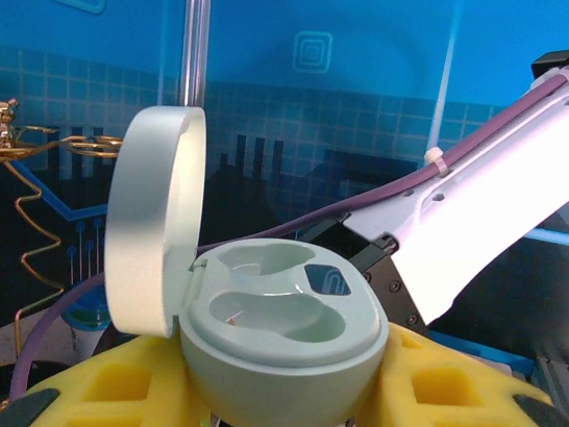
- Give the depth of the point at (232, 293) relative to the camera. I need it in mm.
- I'd estimate 76 millimeters.
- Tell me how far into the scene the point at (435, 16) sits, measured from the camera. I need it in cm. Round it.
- Depth: 67 centimeters.
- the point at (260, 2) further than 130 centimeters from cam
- no
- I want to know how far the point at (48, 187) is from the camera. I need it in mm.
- It's about 620 millimeters away.
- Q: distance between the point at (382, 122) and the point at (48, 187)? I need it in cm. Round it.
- They're about 57 centimeters apart.
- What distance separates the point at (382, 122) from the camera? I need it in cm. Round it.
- About 74 centimeters from the camera.
